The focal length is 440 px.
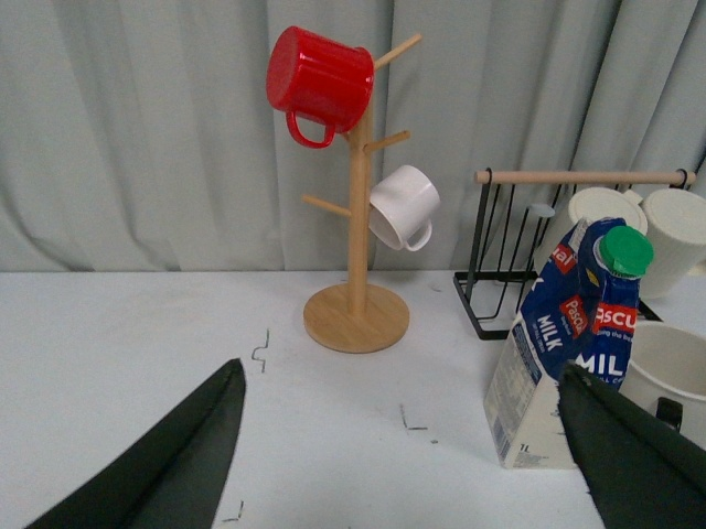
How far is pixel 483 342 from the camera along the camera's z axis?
507 millimetres

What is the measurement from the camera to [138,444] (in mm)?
71

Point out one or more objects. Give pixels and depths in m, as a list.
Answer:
- cup (671, 368): 0.403 m
- milk (568, 347): 0.300 m

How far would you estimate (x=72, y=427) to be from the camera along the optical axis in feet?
1.297

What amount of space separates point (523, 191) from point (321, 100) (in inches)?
11.66

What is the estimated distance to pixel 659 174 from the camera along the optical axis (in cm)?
48.9

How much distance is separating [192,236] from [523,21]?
45.7 cm

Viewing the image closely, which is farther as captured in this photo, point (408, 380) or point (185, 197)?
point (185, 197)

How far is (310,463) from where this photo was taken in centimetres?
36.6

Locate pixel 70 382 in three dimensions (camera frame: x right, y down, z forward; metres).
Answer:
(-0.286, 0.113, 0.441)

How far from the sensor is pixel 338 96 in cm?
35.8

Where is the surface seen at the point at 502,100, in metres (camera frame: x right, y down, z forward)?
(0.170, -0.194, 0.499)

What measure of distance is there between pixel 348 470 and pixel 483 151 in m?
0.388

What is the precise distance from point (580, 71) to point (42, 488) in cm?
65.0

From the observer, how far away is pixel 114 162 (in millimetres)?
508

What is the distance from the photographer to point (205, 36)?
0.436 m

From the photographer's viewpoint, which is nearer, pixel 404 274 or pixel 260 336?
pixel 260 336

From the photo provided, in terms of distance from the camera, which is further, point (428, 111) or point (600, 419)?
point (428, 111)
